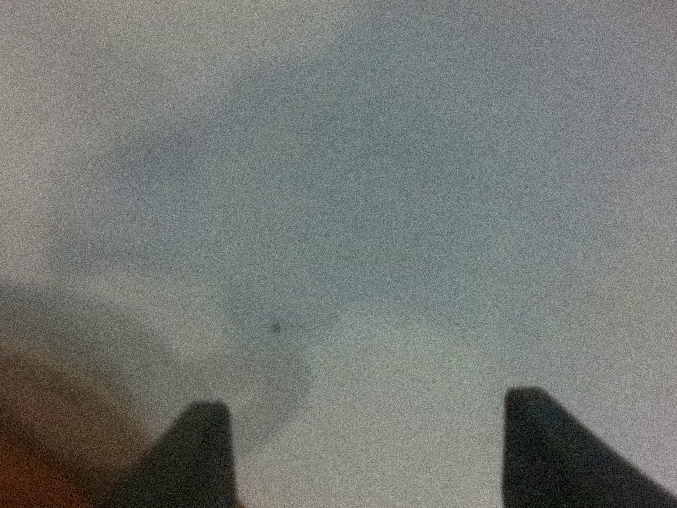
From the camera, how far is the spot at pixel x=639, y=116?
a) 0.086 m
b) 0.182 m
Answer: b
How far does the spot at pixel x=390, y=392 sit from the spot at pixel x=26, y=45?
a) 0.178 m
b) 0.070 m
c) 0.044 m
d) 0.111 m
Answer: d
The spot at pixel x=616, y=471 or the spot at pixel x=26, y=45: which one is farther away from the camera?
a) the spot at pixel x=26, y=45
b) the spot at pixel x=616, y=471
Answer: a
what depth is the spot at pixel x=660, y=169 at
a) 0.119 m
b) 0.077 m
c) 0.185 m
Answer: c
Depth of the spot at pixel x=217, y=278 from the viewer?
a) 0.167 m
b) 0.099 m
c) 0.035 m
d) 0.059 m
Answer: a
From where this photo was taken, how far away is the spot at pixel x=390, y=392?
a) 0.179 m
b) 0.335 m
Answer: a
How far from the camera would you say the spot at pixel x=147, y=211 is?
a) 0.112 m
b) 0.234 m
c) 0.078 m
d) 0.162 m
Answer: d
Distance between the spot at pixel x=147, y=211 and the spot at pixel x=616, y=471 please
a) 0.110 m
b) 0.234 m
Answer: a
